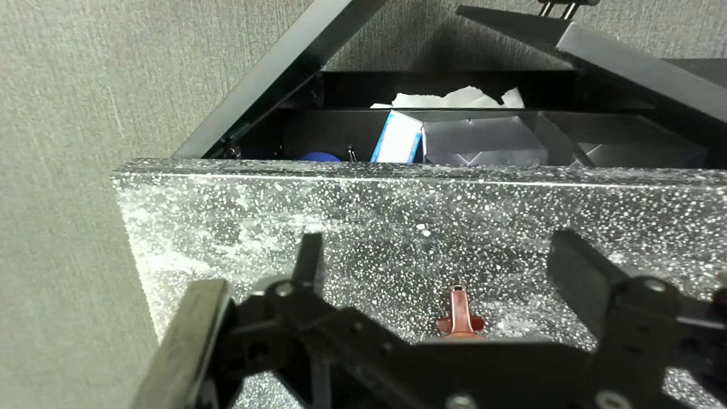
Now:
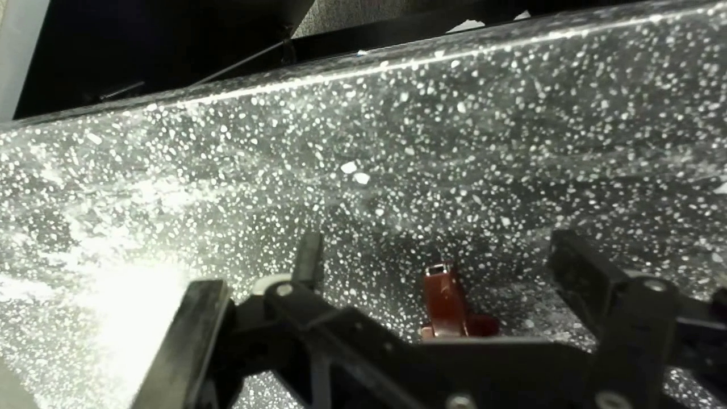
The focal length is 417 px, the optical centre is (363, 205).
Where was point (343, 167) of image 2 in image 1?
[417, 225]
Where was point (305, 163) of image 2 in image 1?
[397, 220]
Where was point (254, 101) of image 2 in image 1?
[379, 185]
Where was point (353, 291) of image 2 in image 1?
[404, 293]
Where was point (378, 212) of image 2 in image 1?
[430, 252]
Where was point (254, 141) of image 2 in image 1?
[372, 204]
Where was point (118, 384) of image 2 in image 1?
hidden
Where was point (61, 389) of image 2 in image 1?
hidden
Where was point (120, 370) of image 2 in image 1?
hidden
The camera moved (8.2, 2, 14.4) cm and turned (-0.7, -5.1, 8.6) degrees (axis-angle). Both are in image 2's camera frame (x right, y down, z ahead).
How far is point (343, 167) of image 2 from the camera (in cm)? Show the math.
Match in image 1: (417, 225)
Lens distortion: small
Without the rotation = (417, 225) rotated by (0.7, 5.1, -8.6) degrees = (457, 209)
Parallax in x = 457 − 343 = 114 px
Pixels from centre = 457 − 363 = 94 px
Depth = (focal length × move right − pixels from centre × move ahead) ÷ parallax = (417 × 8.2 − 94 × 14.4) ÷ 114 = (3419.4 − 1353.6) ÷ 114 = 2065.8 ÷ 114 = 18.1 cm
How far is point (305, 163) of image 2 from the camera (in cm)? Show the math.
Match in image 1: (397, 220)
Lens distortion: small
Without the rotation = (397, 220) rotated by (0.7, 5.1, -8.6) degrees = (436, 207)
Parallax in x = 436 − 305 = 131 px
Pixels from centre = 436 − 363 = 73 px
Depth = (focal length × move right − pixels from centre × move ahead) ÷ parallax = (417 × 8.2 − 73 × 14.4) ÷ 131 = (3419.4 − 1051.2) ÷ 131 = 2368.2 ÷ 131 = 18.1 cm
